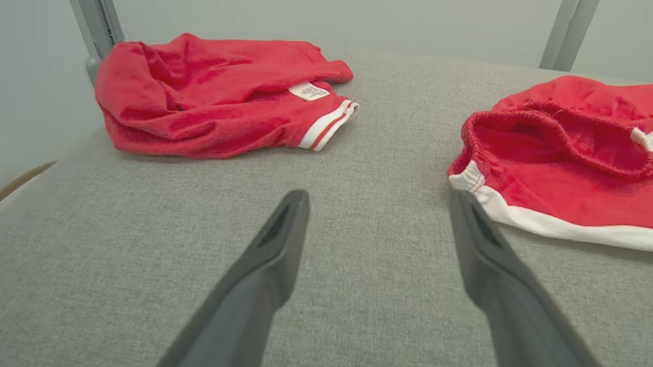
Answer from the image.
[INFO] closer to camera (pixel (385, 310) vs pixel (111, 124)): Pixel (385, 310).
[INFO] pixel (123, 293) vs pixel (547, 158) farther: Pixel (547, 158).
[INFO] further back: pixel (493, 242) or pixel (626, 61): Pixel (626, 61).
